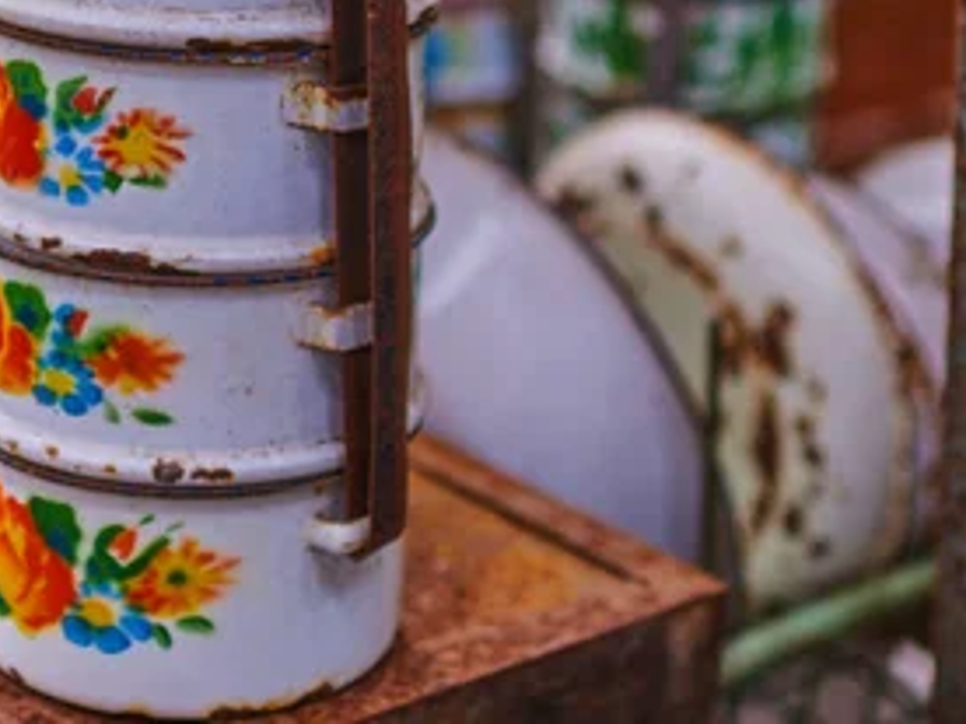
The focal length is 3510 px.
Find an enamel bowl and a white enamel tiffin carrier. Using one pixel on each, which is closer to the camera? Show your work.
Enamel bowl: at (771, 341), depth ≈ 135.1 cm
White enamel tiffin carrier: at (194, 138), depth ≈ 107.7 cm
Depths: 107.7 < 135.1
Closer to the camera: white enamel tiffin carrier
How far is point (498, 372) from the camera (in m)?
1.333
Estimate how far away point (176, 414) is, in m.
1.095
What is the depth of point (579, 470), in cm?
132.6
